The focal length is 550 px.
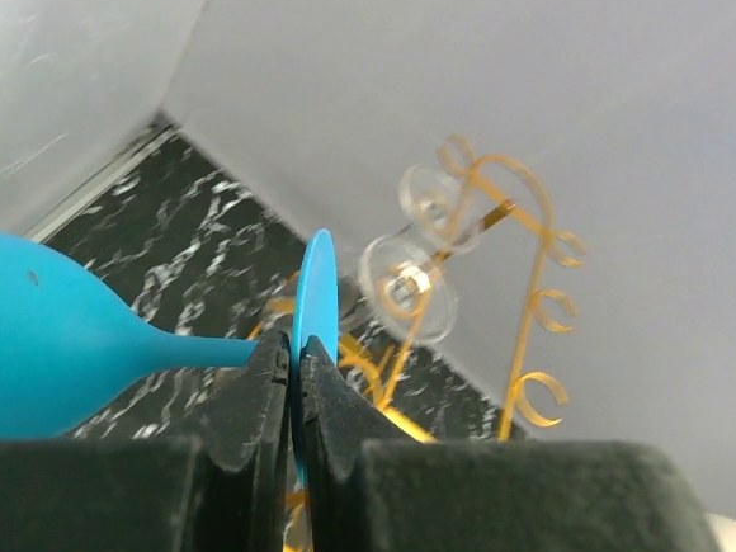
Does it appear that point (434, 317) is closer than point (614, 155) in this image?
Yes

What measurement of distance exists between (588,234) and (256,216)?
404 millimetres

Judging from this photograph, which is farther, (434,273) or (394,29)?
(394,29)

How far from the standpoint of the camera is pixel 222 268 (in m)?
0.659

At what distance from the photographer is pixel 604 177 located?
0.595m

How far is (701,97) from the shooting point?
1.712ft

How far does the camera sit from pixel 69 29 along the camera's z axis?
1.245 ft

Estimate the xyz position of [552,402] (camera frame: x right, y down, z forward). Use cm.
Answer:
(26.1, 18.2, 81.7)

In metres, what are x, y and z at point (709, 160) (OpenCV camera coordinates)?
(0.319, -0.108, 0.554)

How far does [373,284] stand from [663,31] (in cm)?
37.6

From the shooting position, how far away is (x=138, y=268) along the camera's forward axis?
59.2 centimetres

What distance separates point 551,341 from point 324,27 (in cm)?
48.4

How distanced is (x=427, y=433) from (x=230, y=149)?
46.1cm

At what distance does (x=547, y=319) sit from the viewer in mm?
728

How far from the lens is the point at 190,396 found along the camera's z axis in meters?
0.564

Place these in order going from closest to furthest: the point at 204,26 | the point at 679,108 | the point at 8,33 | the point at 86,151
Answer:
the point at 8,33 < the point at 679,108 < the point at 86,151 < the point at 204,26

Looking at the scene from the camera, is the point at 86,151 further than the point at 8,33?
Yes

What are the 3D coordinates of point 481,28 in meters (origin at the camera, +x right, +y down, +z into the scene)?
(0.106, -0.236, 0.539)

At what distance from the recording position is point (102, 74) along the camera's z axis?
18.95 inches

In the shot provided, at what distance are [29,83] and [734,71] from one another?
0.573 metres

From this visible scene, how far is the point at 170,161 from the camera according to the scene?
0.683m

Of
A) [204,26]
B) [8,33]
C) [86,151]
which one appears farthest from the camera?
[204,26]

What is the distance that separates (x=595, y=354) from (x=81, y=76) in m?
0.669
